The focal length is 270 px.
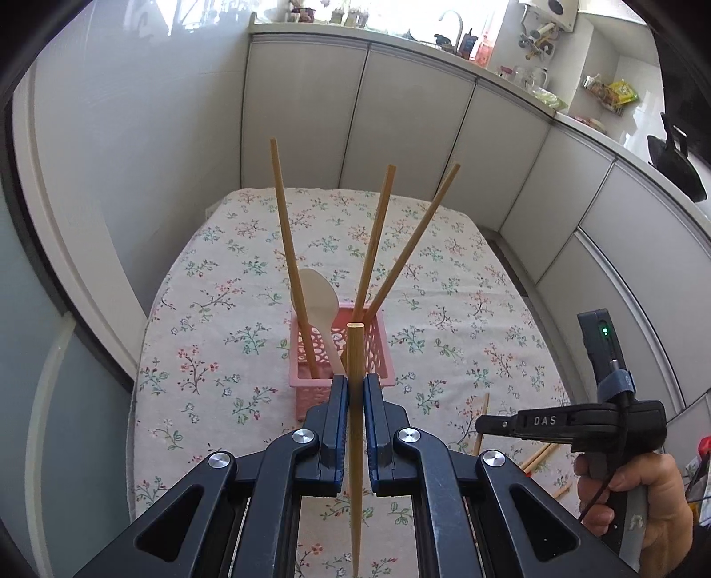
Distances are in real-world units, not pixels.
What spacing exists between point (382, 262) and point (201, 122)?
59.5 cm

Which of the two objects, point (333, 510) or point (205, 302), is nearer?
point (333, 510)

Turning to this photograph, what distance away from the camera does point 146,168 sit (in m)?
0.34

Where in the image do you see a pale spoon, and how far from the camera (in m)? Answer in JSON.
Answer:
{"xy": [318, 298], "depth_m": 0.211}

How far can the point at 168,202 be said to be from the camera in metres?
0.46

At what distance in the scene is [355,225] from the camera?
504 millimetres

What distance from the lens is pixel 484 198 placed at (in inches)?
42.16

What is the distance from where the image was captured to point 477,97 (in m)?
0.71

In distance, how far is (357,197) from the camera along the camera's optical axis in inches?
22.53

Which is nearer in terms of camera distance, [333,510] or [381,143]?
[333,510]

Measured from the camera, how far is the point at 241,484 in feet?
0.21

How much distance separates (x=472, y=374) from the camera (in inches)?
13.52

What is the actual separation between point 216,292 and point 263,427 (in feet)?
0.64

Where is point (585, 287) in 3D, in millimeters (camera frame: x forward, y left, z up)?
(705, -794, 87)

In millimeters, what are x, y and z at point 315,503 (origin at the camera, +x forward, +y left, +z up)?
(210, 39, -180)

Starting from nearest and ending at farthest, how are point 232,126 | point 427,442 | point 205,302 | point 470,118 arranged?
point 427,442 < point 205,302 < point 232,126 < point 470,118

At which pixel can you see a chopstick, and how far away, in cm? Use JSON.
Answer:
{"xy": [355, 355], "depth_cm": 12.8}

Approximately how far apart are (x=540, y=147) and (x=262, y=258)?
4.019 feet

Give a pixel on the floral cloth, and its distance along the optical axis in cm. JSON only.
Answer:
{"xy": [444, 289], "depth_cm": 44.6}

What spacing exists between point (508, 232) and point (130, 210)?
1.41m
